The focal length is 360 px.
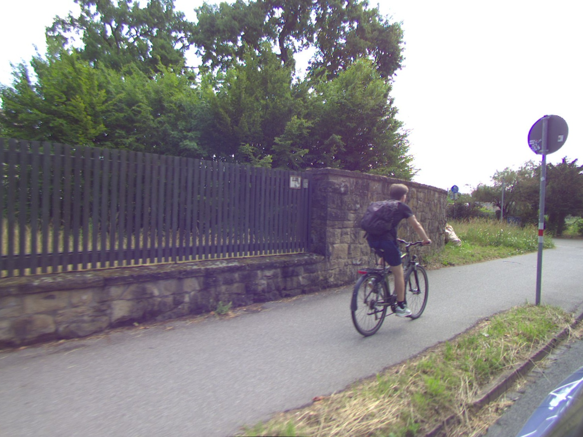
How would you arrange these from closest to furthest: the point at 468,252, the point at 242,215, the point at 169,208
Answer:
the point at 169,208
the point at 242,215
the point at 468,252

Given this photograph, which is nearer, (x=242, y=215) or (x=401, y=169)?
(x=242, y=215)

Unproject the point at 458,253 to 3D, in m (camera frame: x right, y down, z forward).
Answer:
(4.98, 1.01, 11.15)

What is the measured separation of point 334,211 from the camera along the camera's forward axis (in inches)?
246

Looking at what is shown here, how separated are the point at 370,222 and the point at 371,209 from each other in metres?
0.15

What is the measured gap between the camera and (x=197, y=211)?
4.84m

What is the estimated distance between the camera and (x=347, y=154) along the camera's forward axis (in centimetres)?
1913

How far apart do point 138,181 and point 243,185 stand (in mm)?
1533

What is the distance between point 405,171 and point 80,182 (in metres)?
17.1

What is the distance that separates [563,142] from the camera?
5.64 metres

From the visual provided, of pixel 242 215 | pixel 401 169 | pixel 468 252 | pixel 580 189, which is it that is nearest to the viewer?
pixel 242 215

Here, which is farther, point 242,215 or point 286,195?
point 286,195

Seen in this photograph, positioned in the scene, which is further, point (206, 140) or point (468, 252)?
point (206, 140)

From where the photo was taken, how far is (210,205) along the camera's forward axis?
489 cm

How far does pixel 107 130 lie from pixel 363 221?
51.8 ft

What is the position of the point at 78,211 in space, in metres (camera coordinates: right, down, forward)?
(-2.31, -0.08, 3.80)

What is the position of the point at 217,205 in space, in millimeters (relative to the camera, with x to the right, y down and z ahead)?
(-1029, -178, 4975)

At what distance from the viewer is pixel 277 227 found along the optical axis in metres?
5.72

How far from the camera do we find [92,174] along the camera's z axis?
12.5ft

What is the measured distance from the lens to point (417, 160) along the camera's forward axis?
1878cm

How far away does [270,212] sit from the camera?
565cm

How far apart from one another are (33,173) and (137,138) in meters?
14.7

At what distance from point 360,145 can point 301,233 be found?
1514 cm
